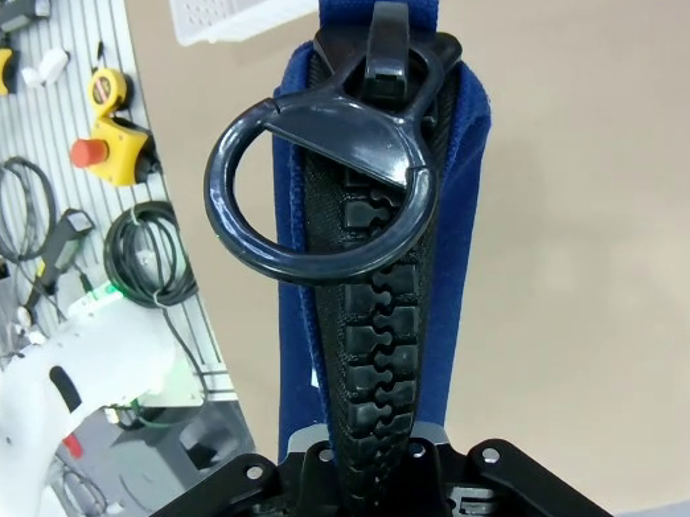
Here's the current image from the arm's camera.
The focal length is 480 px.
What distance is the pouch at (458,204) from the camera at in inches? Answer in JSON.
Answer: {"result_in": 4.6}
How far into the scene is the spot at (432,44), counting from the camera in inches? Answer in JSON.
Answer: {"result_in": 3.8}
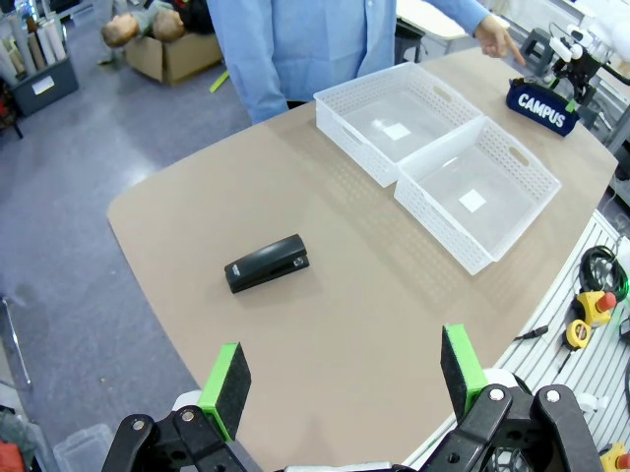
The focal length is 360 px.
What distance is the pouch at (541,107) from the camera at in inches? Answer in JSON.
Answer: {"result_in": 30.6}
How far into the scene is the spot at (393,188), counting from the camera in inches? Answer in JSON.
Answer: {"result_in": 24.4}
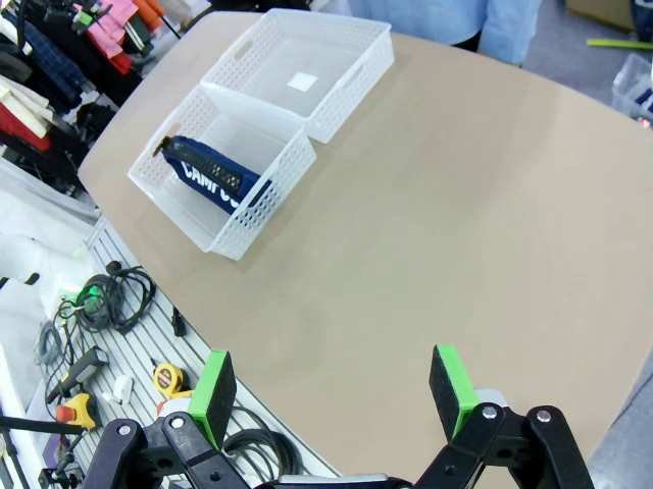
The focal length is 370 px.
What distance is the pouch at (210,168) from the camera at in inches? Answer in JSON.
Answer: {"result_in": 19.5}
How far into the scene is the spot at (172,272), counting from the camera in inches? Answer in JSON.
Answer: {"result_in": 22.3}
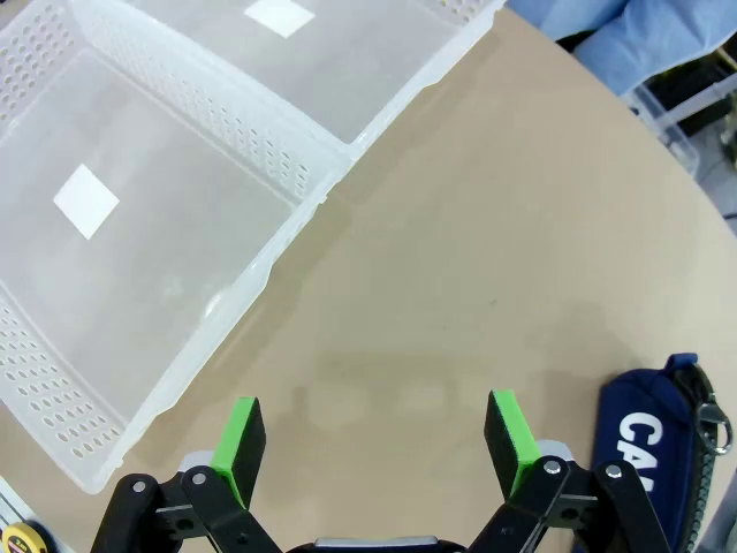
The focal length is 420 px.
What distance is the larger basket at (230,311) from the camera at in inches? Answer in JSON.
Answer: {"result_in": 7.2}
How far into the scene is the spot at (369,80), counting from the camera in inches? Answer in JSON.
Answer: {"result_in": 11.4}
